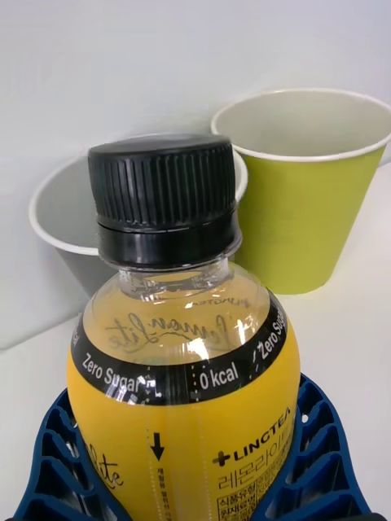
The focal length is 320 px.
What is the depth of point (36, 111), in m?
0.320
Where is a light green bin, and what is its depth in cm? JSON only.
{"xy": [309, 212], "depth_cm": 34.9}
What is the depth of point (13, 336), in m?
0.456
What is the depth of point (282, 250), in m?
0.404
